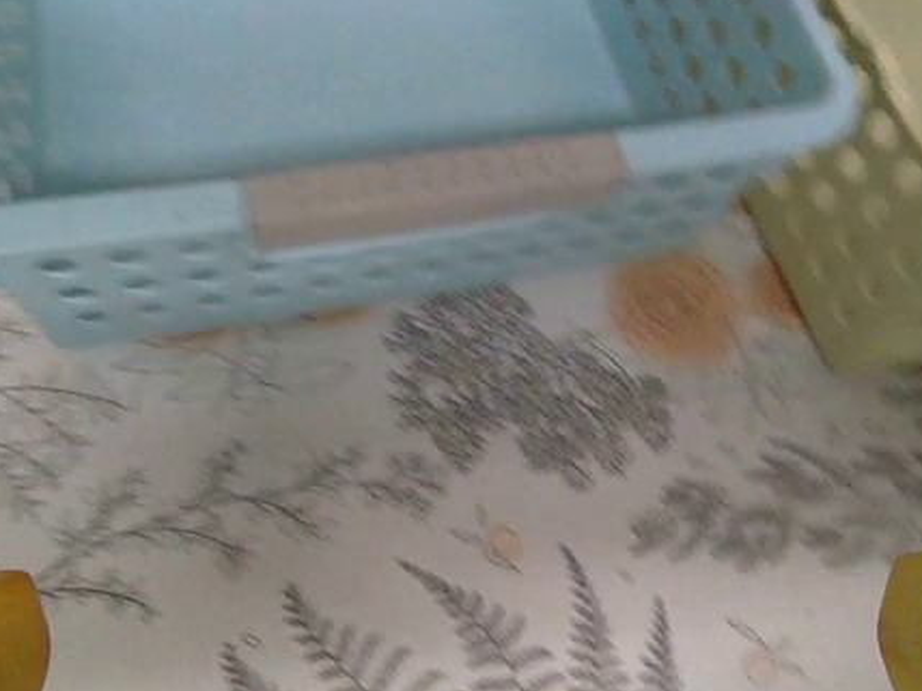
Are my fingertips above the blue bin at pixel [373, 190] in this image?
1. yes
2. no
2. no
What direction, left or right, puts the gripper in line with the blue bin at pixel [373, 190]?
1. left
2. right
1. left
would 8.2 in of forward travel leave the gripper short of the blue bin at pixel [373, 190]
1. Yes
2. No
2. No
